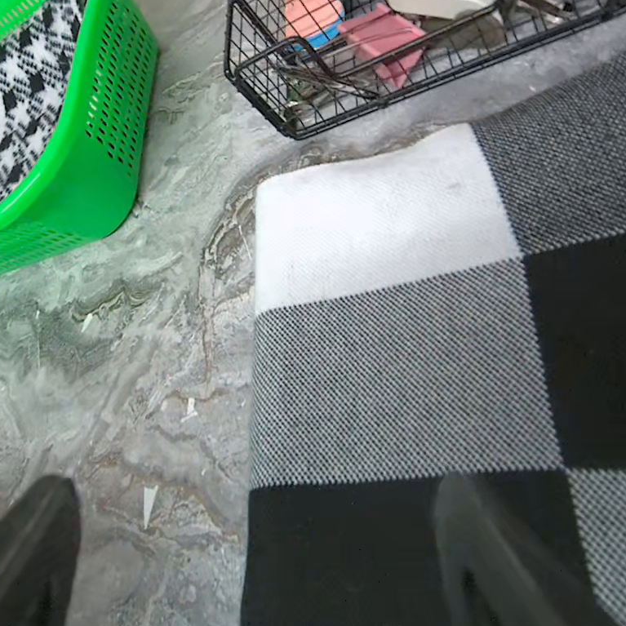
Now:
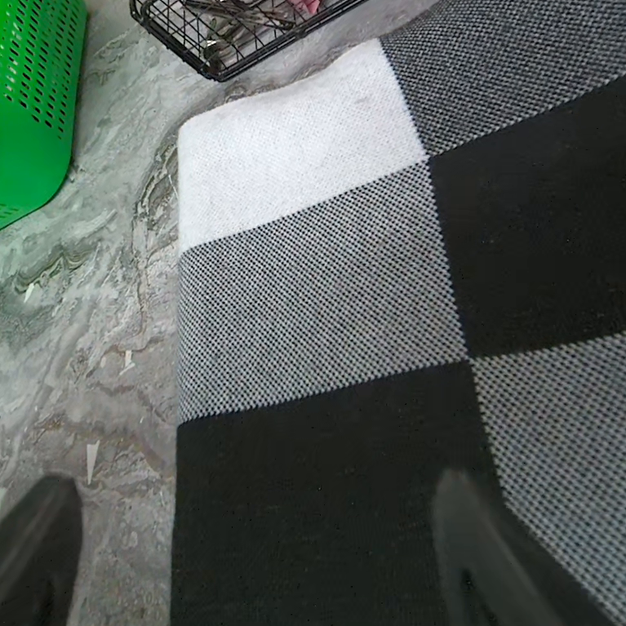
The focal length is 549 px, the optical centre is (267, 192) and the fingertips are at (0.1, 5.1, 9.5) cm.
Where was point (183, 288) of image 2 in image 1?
[259, 348]
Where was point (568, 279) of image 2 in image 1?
out of view
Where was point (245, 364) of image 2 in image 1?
[324, 437]
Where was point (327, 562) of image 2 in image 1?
out of view
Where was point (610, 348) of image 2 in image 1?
out of view
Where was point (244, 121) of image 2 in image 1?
[328, 188]
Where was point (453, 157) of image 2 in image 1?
[550, 259]
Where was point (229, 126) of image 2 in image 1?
[312, 191]
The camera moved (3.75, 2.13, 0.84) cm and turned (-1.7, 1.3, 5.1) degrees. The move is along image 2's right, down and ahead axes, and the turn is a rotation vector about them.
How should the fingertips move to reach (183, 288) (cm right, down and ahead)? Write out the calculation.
Match in image 1: (259, 348)
Lens distortion: small
With the camera's turn undone = (259, 348) rotated by (1.7, -1.3, -5.1) degrees = (260, 331)
Parallax in x = 260 - 183 = 77 px
Pixels from centre = 260 - 267 = -7 px
Depth = (focal length · move right - pixels from centre · move ahead) / parallax = (549 · 3.75 - (-7) · 0.84) / 77 = (2058.75 - (-5.88)) / 77 = 2064.63 / 77 = 26.8 cm
Right of the camera ≈ -4.1 cm
Down from the camera ≈ 4.4 cm
From the fingertips = (right, down, depth) - fingertips = (-4.1, 4.4, 26.8) - (0.1, 5.1, 9.5) = (-4.2, -0.7, 17.3) cm
Would closing now pinch that exact spot? no
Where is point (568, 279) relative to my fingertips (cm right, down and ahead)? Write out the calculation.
Match in image 1: out of view, so can't triangulate
Depth by eye ≈ 17.7 cm
Right of the camera ≈ 9.7 cm
Down from the camera ≈ 2.6 cm
From the fingertips = (right, down, depth) - fingertips = (9.7, 2.6, 17.7) - (0.1, 5.1, 9.5) = (9.6, -2.5, 8.2) cm
Would closing now pinch that exact spot? no
